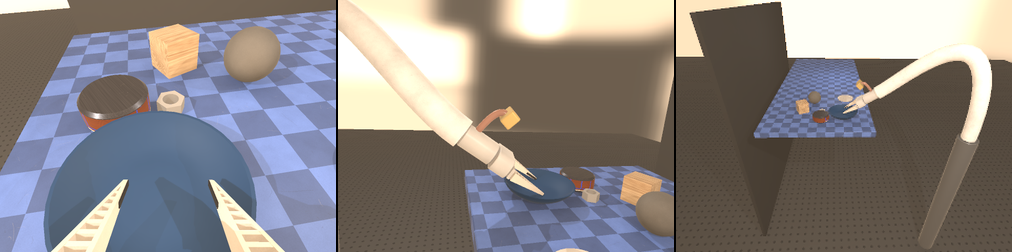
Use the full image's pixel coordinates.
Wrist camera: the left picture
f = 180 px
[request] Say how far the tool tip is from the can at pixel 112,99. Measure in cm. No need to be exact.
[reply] 12
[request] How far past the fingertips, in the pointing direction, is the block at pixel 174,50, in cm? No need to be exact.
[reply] 15
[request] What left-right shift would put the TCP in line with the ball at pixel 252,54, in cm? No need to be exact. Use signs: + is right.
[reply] 10
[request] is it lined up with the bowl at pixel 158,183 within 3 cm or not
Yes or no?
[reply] yes
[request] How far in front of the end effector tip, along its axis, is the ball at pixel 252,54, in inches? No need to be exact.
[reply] 4
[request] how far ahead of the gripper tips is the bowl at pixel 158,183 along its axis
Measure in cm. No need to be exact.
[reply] 2
